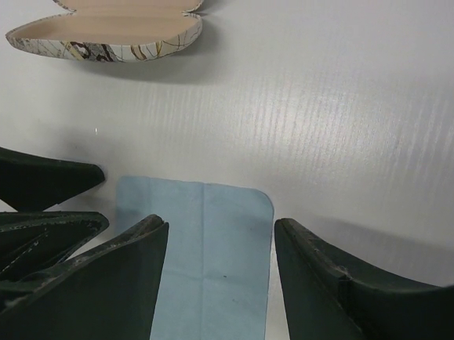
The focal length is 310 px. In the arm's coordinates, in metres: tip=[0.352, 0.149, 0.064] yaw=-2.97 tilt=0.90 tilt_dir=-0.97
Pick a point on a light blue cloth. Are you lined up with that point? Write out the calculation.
Light blue cloth: pixel (209, 317)
Spot straight below the gripper: (261, 209)
Error right in the picture ≈ -0.038 m
Error up in the picture ≈ -0.084 m
Picture right, in the arm's axes = (cos(yaw), sin(yaw)) = (cos(-2.97), sin(-2.97)) = (-0.985, -0.171)
Picture up, in the arm's axes = (-sin(yaw), cos(yaw)) = (0.171, -0.985)
Move = error right × picture right + error up × picture up = -0.038 × (-0.985, -0.171) + (-0.084) × (0.171, -0.985) = (0.023, 0.089) m
New position = tip + move = (0.352, 0.149) + (0.023, 0.089) = (0.375, 0.238) m
Distance to move = √(0.023² + 0.089²) = 0.092 m
Lined up (within 0.02 m)? 0.092 ≥ 0.02, so no
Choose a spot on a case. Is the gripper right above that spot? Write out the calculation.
Case: pixel (99, 30)
Spot straight below the gripper: (261, 209)
Error right in the picture ≈ -0.139 m
Error up in the picture ≈ 0.136 m
Picture right, in the arm's axes = (cos(yaw), sin(yaw)) = (cos(-2.97), sin(-2.97)) = (-0.985, -0.171)
Picture up, in the arm's axes = (-sin(yaw), cos(yaw)) = (0.171, -0.985)
Move = error right × picture right + error up × picture up = -0.139 × (-0.985, -0.171) + 0.136 × (0.171, -0.985) = (0.160, -0.110) m
New position = tip + move = (0.352, 0.149) + (0.160, -0.110) = (0.512, 0.039) m
Distance to move = √(0.160² + (-0.110)²) = 0.194 m
Lined up (within 0.02 m)? 0.194 ≥ 0.02, so no
